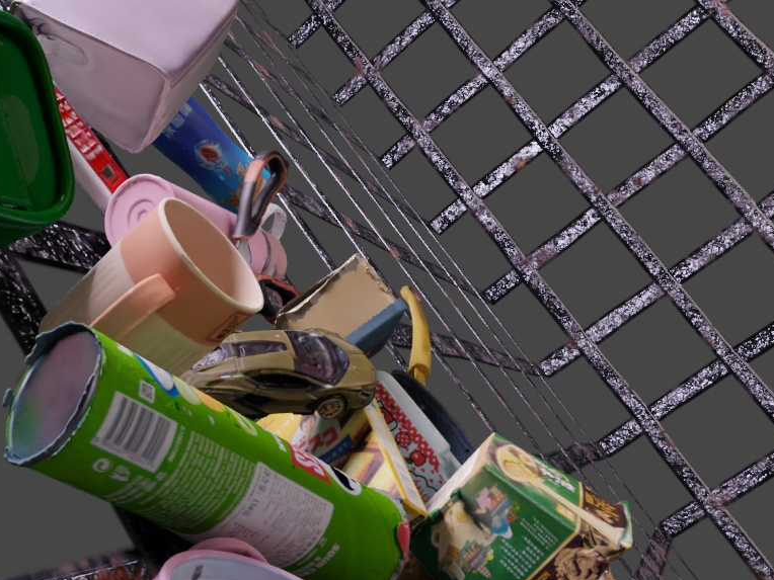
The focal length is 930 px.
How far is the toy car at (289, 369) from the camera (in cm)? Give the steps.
Edges: (180, 377), (376, 374)
Physical span across the line of sight ~ 13.1 cm
Apparent span = sqrt((376 - 180)**2 + (377 - 374)**2) = 196 px
Distance = focal length * physical span / apparent span = 930 * 13.1 / 196 = 62.2 cm
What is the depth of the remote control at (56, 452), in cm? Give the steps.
Edges: (8, 418), (205, 528)
Physical span across the line of sight ~ 12.1 cm
Apparent span = sqrt((205 - 8)**2 + (528 - 418)**2) = 226 px
Distance = focal length * physical span / apparent span = 930 * 12.1 / 226 = 49.8 cm
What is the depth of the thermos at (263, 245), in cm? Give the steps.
Edges: (104, 210), (284, 248)
Physical span across the line of sight ~ 15.3 cm
Apparent span = sqrt((284 - 104)**2 + (248 - 210)**2) = 184 px
Distance = focal length * physical span / apparent span = 930 * 15.3 / 184 = 77.3 cm
